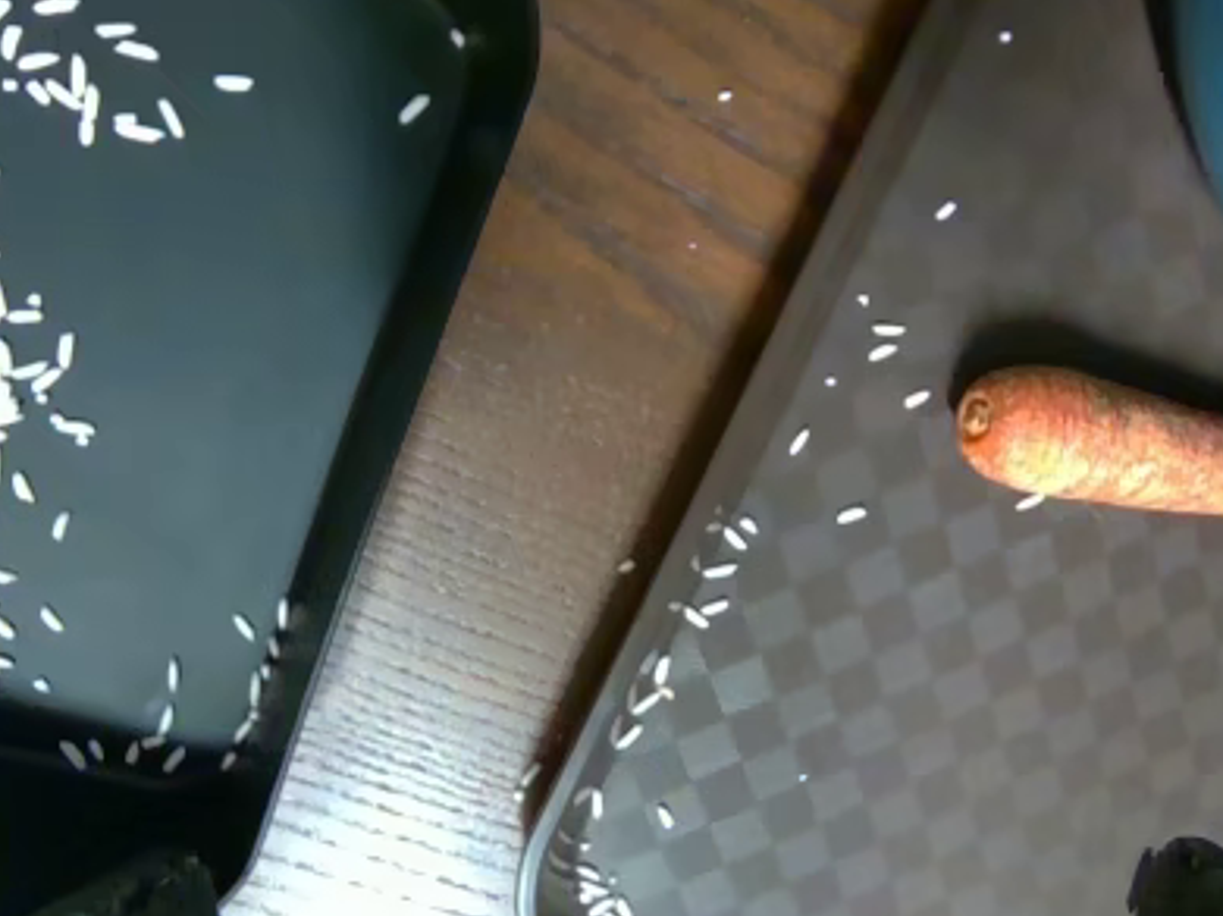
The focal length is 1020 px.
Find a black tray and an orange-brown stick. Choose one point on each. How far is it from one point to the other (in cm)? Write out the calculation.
Black tray: at (998, 688), depth ≈ 24.9 cm
Orange-brown stick: at (1070, 437), depth ≈ 20.4 cm
Gap across the image ≈ 5.7 cm
Depth gap = 24.9 − 20.4 = 4.5 cm
Total distance = √(gap across the image² + depth gap²) = √(5.7² + 4.5²) = 7.3 cm
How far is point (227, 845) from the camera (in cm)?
19.7
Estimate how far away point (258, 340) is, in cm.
19.1
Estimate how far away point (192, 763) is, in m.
0.211
